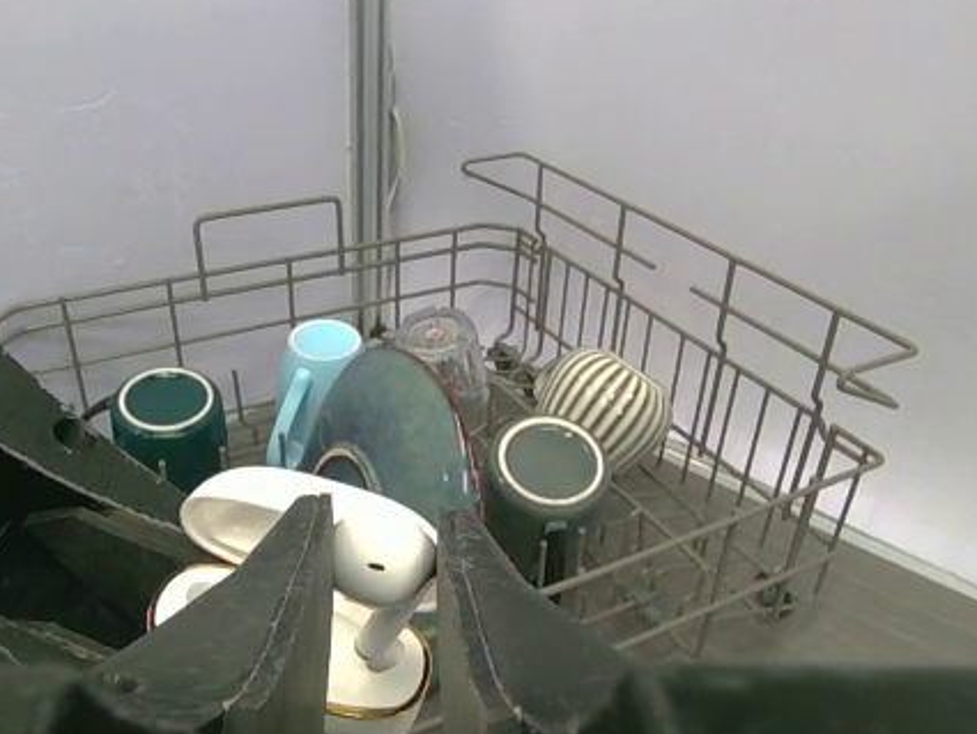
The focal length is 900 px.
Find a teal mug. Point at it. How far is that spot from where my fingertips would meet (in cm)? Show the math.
Where the fingertips would meet: at (382, 533), depth ≈ 14.9 cm
Teal mug: at (168, 419), depth ≈ 64.8 cm
Forward = object depth − fingertip depth = 64.8 − 14.9 = 49.9 cm
Right of the fingertips ≈ -16.3 cm
Down from the fingertips ≈ -2.1 cm
Total distance = √(forward² + right² + down²) = √(49.9² + (-16.3)² + (-2.1)²) = 52.5 cm
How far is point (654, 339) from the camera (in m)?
0.795
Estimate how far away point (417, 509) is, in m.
0.463
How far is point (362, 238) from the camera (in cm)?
97.7
